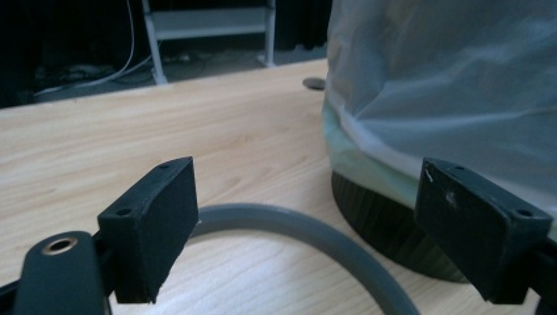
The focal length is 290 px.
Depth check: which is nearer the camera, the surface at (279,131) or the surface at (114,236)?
The surface at (114,236).
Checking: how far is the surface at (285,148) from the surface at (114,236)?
0.287 meters.
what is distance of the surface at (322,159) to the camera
0.336 meters.
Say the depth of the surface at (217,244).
0.241 meters.
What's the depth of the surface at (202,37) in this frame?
1.982 meters.
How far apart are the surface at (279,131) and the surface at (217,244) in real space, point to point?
0.177 meters.
